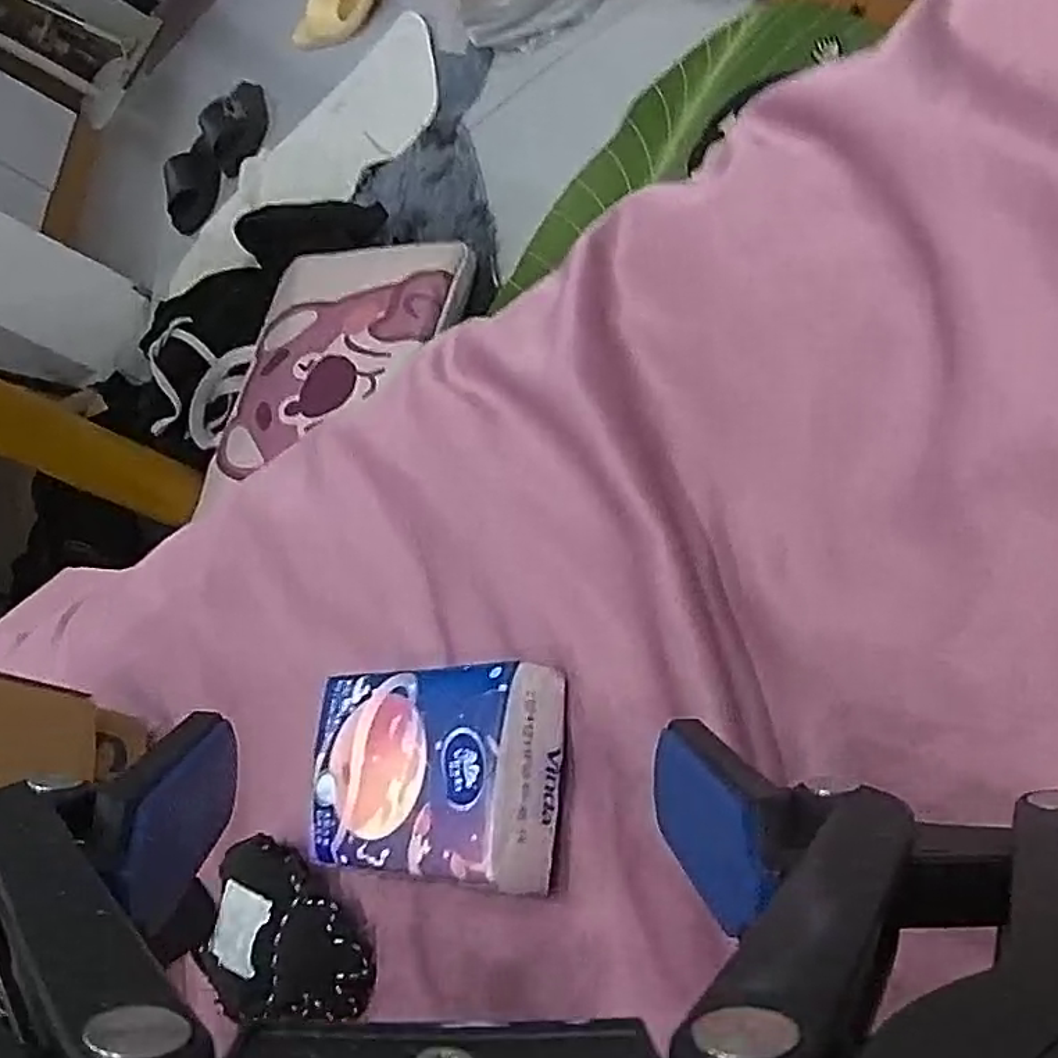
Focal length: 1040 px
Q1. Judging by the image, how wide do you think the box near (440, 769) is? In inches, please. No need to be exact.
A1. 2 inches

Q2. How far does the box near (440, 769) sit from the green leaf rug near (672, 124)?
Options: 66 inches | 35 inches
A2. 35 inches

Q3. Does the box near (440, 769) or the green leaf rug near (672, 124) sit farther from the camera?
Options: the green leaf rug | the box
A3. the green leaf rug

